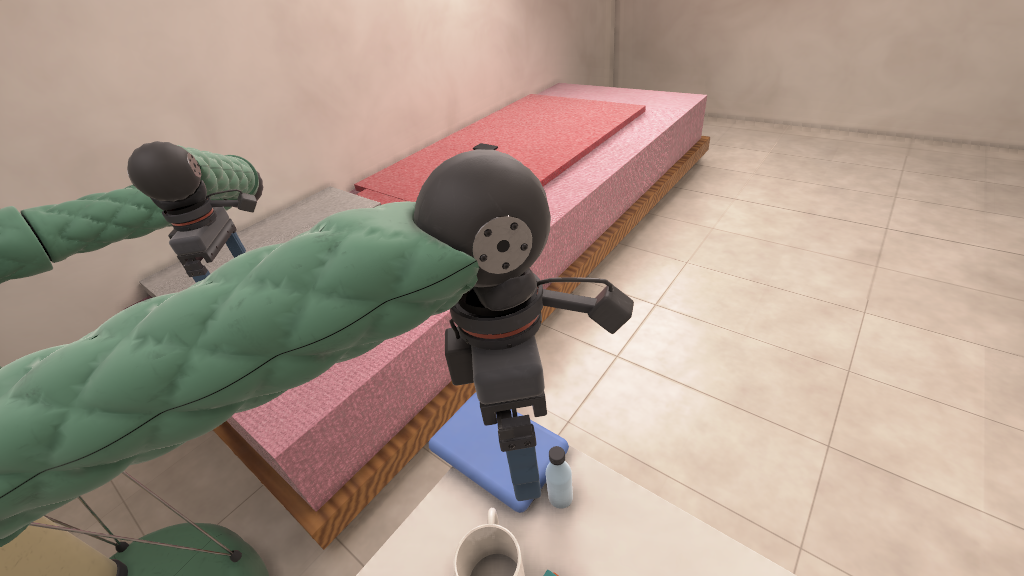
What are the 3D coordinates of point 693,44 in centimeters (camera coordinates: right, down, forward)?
(152.9, -205.1, 384.5)

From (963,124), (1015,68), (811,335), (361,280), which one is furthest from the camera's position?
(963,124)

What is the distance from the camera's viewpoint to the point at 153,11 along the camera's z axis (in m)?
1.651

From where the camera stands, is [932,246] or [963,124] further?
[963,124]

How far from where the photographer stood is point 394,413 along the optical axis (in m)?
1.551

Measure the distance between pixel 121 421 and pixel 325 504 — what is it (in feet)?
4.515

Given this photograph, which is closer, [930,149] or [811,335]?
[811,335]

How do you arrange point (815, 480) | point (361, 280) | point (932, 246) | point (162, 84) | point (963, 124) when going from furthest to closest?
point (963, 124), point (932, 246), point (162, 84), point (815, 480), point (361, 280)

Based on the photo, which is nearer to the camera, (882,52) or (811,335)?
(811,335)

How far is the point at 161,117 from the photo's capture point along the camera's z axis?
69.41 inches

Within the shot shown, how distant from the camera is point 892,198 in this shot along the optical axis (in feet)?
8.953

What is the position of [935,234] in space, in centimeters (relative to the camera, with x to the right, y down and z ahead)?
(224.2, -28.3, 241.6)

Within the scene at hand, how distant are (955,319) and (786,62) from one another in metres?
2.458

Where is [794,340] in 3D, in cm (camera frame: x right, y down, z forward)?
(121.2, 22.5, 195.8)

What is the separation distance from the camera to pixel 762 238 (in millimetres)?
2560

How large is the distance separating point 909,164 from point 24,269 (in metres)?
4.239

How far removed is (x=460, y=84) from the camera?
2.912m

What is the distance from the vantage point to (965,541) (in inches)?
51.48

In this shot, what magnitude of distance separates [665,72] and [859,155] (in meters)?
1.719

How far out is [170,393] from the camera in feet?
0.805

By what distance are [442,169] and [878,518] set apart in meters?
1.770

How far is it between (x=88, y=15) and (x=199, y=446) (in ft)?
5.261

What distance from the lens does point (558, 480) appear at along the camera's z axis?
26.81 inches
